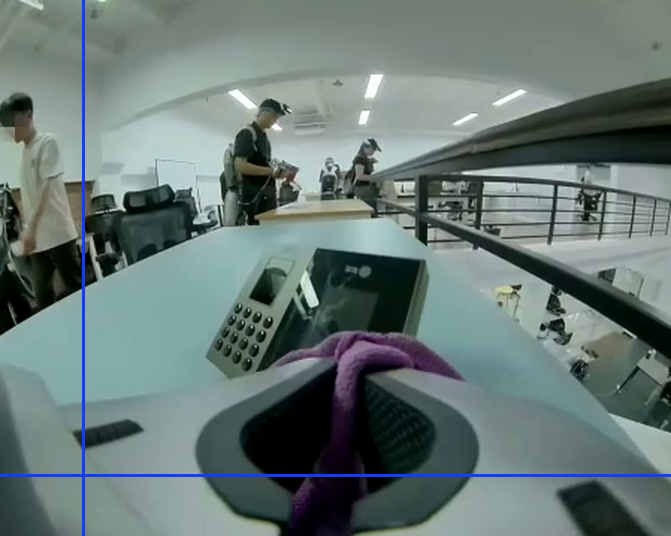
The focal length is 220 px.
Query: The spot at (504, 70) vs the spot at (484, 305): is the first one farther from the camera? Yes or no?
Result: Yes.
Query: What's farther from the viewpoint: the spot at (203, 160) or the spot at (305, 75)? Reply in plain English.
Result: It's the spot at (203, 160).
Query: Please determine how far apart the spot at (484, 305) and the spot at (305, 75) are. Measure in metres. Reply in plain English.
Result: 2.63 metres
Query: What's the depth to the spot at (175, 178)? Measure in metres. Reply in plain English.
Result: Approximately 3.55 metres.
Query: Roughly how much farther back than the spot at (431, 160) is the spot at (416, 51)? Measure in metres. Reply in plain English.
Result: Something like 0.98 metres.
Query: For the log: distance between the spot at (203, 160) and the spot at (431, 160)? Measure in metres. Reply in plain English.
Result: Somewhere around 5.42 metres.
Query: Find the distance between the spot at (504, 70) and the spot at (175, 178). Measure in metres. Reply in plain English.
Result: About 5.35 metres apart.
